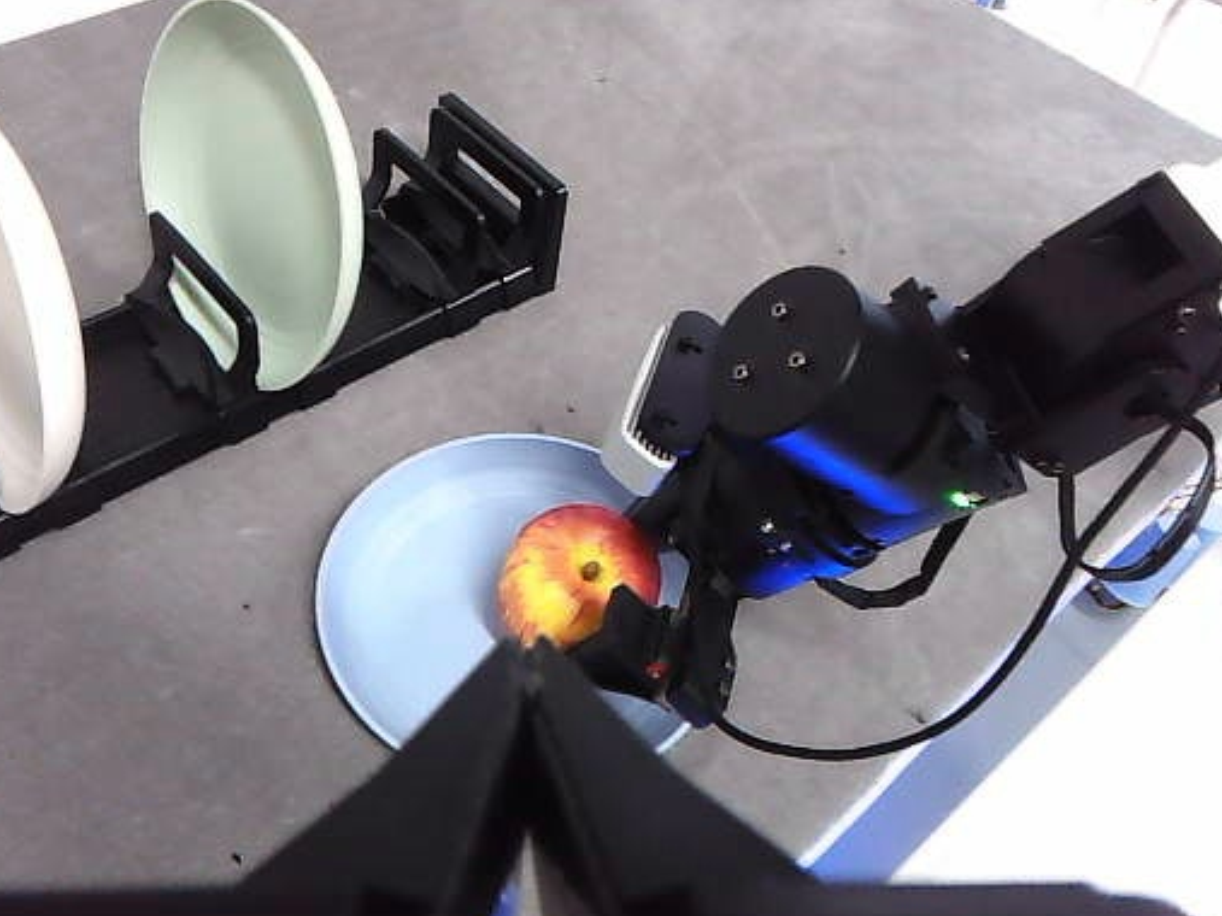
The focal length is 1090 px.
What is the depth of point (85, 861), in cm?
45.4
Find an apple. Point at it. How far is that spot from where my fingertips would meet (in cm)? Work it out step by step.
Where the fingertips would meet: at (532, 715), depth ≈ 12.3 cm
Apple: at (572, 553), depth ≈ 50.0 cm
Forward = object depth − fingertip depth = 50.0 − 12.3 = 37.7 cm
Right of the fingertips ≈ 2.1 cm
Down from the fingertips ≈ 1.6 cm
Total distance = √(forward² + right² + down²) = √(37.7² + 2.1² + 1.6²) = 37.8 cm
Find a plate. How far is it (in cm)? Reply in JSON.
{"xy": [418, 548], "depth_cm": 55.7}
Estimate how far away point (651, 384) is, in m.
0.449
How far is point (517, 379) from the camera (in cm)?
64.5
